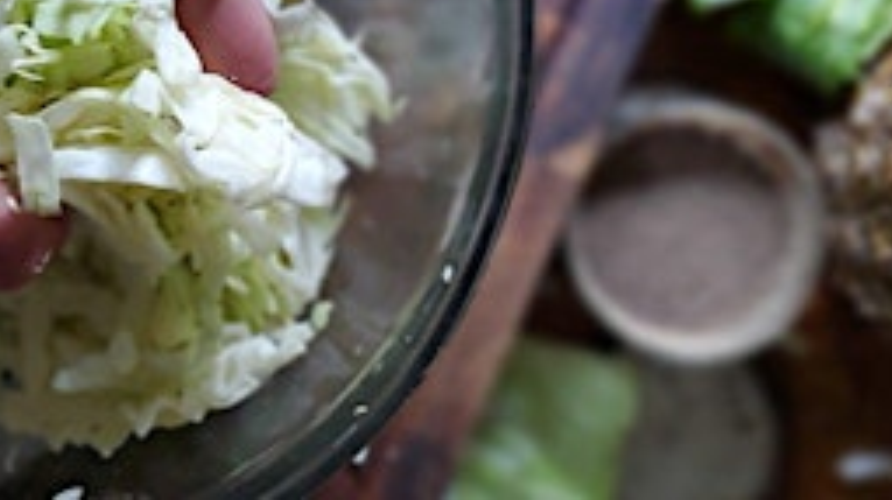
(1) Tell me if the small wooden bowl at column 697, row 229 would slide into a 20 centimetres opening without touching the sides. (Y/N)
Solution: Y
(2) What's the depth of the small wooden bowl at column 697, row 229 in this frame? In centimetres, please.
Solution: Around 94.7 centimetres
